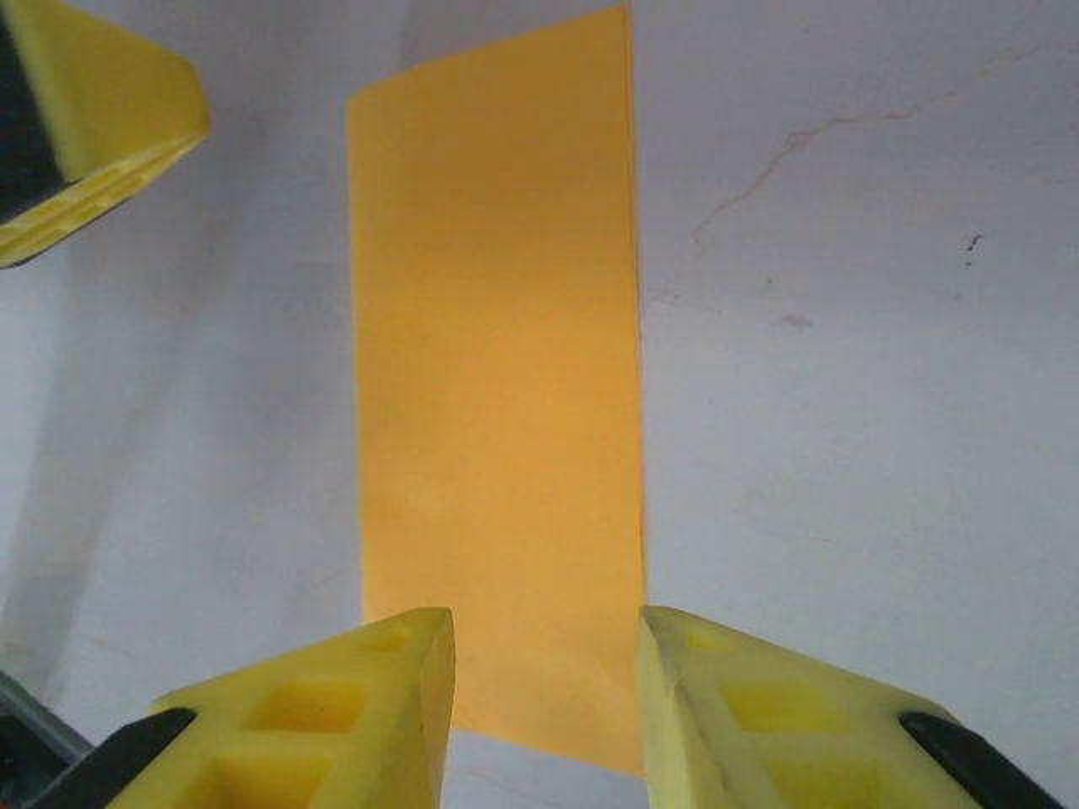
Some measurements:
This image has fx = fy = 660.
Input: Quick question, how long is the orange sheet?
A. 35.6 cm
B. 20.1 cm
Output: B. 20.1 cm
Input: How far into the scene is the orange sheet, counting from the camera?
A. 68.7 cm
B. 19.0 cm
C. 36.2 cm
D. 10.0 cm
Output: B. 19.0 cm
